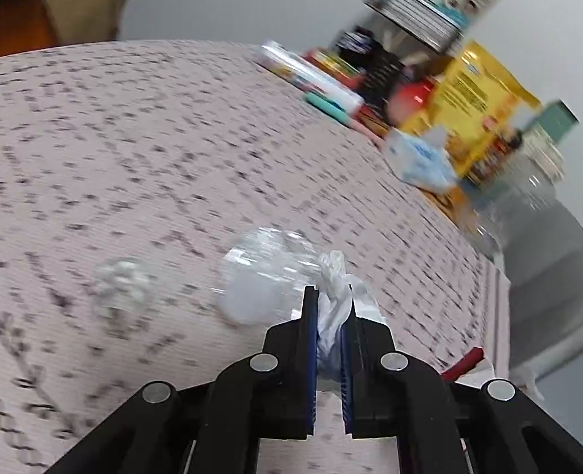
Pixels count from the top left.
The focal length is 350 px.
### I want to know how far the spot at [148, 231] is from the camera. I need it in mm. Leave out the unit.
246

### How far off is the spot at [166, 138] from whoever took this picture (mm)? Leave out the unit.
317

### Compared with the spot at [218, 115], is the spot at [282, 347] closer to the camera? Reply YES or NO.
YES.

